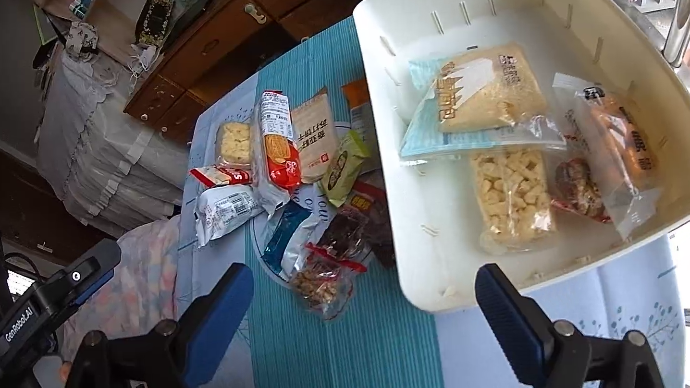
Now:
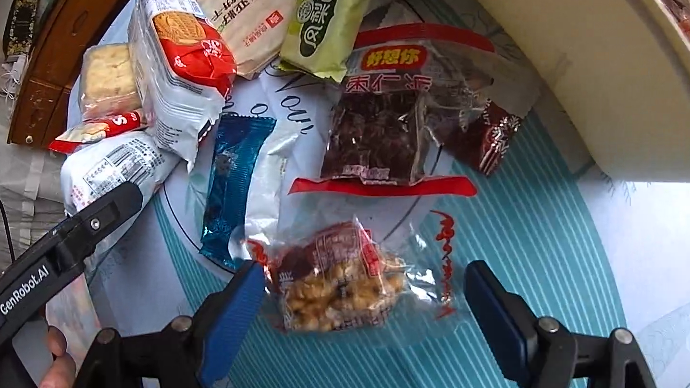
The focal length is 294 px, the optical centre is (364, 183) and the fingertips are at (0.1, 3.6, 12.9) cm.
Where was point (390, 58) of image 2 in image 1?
[359, 203]
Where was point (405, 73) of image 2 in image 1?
[361, 212]
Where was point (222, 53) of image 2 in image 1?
[295, 171]
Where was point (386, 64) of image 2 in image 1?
[357, 205]
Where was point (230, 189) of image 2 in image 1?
[283, 236]
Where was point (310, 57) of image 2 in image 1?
[329, 191]
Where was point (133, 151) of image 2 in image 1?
[242, 199]
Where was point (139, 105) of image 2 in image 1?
[250, 169]
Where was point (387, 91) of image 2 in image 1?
[351, 219]
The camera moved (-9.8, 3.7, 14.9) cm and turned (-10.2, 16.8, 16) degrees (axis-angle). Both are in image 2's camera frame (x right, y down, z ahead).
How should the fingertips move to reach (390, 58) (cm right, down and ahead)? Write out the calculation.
In image 1: (359, 203)
Lens distortion: small
With the camera's turn undone = (359, 203) rotated by (10.2, -16.8, -16) degrees = (269, 164)
Shift in x = 269 - 390 = -121 px
Pixels from centre = 269 - 364 = -95 px
Depth = (focal length * move right - pixels from centre * move ahead) / shift = (294 * (-9.8) - (-95) * 14.9) / (-121) = (-2881.2 - (-1415.5)) / (-121) = -1465.7 / (-121) = 12.1 cm
Right of the camera ~ 1.1 cm
Down from the camera ~ -5.5 cm
Offset = (right, down, depth) - fingertips = (1.1, -5.5, 12.1) - (0.1, 3.6, 12.9) = (1.0, -9.1, -0.8) cm
Between the fingers? no
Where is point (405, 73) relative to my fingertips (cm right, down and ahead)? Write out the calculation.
In image 1: (361, 212)
Lens distortion: small
With the camera's turn undone = (361, 212) rotated by (10.2, -16.8, -16) degrees = (274, 172)
Shift in x = 274 - 405 = -131 px
Pixels from centre = 274 - 364 = -90 px
Depth = (focal length * move right - pixels from centre * move ahead) / shift = (294 * (-9.8) - (-90) * 14.9) / (-131) = (-2881.2 - (-1341)) / (-131) = -1540.2 / (-131) = 11.8 cm
Right of the camera ~ 1.7 cm
Down from the camera ~ -4.7 cm
Offset = (right, down, depth) - fingertips = (1.7, -4.7, 11.8) - (0.1, 3.6, 12.9) = (1.6, -8.3, -1.1) cm
Between the fingers? no
